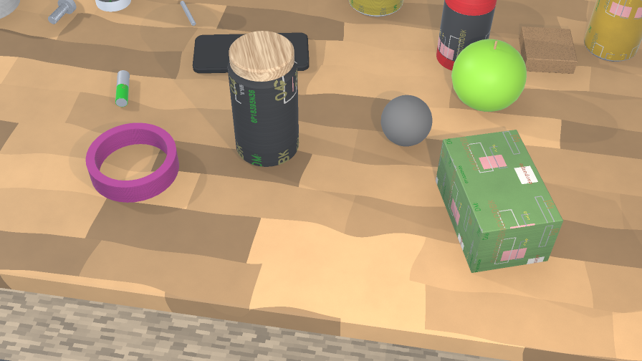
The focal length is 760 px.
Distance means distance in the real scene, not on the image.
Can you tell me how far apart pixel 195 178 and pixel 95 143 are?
11.4 centimetres

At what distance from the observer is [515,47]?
97.0 cm

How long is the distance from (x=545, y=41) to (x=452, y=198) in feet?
0.99

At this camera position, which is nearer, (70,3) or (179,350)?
(70,3)

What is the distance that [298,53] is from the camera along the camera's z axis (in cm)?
94.7

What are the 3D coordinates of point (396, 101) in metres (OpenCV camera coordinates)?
(0.081, -0.085, 0.823)

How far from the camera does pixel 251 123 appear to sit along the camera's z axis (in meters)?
0.78

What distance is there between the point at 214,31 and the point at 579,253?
0.53 m

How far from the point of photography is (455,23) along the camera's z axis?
2.920 feet

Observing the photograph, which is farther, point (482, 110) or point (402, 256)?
point (482, 110)

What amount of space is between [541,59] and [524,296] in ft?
1.10

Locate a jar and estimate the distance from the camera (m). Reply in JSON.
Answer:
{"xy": [264, 97], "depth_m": 0.748}

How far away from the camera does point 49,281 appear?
73.4 centimetres

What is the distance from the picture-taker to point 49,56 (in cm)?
95.3

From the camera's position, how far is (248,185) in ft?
2.67

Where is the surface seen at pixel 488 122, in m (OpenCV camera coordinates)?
(0.192, -0.066, 0.878)

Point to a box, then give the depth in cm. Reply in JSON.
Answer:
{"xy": [496, 200], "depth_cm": 71.6}

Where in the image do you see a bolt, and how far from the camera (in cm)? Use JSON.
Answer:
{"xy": [62, 10], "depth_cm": 99.2}

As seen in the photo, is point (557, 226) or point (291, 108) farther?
point (291, 108)

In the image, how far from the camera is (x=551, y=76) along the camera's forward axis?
0.93 m
